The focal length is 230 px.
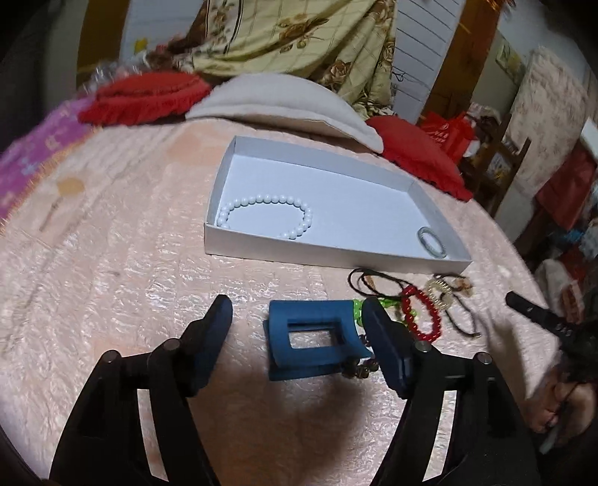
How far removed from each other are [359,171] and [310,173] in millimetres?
93

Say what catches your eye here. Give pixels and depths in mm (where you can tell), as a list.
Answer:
- white box (329,252): 200 mm
- pearl bracelet (267,213)
- blue hair clip (314,337): 164 mm

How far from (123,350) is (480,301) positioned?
406 mm

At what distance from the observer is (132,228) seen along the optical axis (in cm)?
18.1

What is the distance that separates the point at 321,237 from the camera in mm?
243

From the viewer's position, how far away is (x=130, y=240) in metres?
0.17

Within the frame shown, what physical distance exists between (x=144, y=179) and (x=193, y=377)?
252mm

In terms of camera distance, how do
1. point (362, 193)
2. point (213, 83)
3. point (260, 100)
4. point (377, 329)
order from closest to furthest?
point (377, 329) < point (362, 193) < point (260, 100) < point (213, 83)

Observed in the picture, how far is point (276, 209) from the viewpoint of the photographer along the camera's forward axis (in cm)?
25.7

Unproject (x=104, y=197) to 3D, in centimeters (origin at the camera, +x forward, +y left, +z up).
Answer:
(19.0, 21.6, 5.4)

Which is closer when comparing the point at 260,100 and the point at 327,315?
the point at 327,315

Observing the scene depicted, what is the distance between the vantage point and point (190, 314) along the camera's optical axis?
0.485 feet

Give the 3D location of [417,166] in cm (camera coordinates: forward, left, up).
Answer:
(51.8, -31.8, 20.4)

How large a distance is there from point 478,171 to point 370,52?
2.709ft

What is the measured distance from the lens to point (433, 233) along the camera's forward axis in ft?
1.09

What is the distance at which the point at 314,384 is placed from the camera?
0.14m

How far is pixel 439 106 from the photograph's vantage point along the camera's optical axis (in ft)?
3.46
